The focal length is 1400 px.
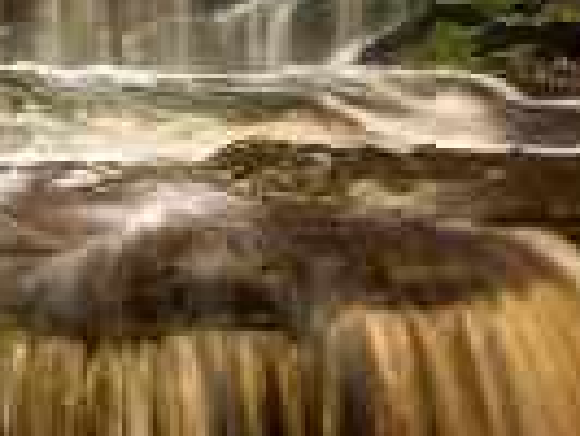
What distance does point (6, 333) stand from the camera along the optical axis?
398 cm

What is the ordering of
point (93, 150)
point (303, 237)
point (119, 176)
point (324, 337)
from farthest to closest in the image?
point (93, 150) → point (119, 176) → point (303, 237) → point (324, 337)

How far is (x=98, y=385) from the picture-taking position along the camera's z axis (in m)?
3.87

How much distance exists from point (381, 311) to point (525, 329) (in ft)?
1.72

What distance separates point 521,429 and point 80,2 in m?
12.6

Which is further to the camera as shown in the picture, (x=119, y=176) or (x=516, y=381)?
(x=119, y=176)

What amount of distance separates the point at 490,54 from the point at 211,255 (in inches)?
424

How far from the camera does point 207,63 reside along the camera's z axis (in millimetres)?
16623

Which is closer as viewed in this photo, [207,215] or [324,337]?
[324,337]

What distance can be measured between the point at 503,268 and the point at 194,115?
5433 millimetres

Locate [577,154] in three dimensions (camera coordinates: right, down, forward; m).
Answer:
(1.51, -0.34, 7.89)

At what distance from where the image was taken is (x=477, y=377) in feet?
14.1

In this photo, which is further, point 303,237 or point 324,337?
point 303,237

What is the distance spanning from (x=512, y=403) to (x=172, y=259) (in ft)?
4.13

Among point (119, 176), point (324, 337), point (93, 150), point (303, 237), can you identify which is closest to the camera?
point (324, 337)

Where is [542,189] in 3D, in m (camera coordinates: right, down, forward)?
(1.11, -0.12, 6.56)

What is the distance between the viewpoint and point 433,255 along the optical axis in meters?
4.92

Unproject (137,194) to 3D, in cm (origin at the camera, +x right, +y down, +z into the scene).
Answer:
(-74, -11, 667)

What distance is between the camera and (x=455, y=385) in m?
4.25

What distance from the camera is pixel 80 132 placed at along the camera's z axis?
9609 mm

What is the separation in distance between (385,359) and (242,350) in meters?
0.44

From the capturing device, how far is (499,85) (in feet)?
38.4
